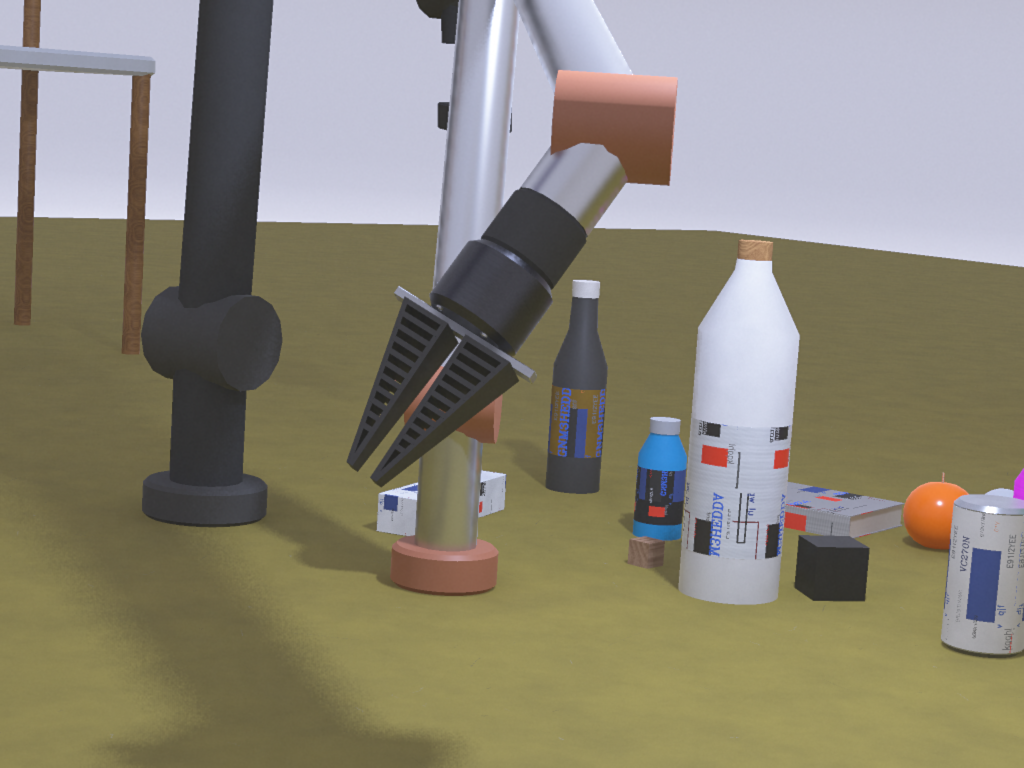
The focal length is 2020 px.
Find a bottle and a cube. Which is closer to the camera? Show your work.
Bottle: pixel (660, 482), depth: about 198.0 cm
Cube: pixel (831, 568), depth: about 177.0 cm
Compare the depths: 177.0 < 198.0
Closer: cube
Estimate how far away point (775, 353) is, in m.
1.72
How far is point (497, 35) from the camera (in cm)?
173.8
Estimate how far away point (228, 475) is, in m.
1.94
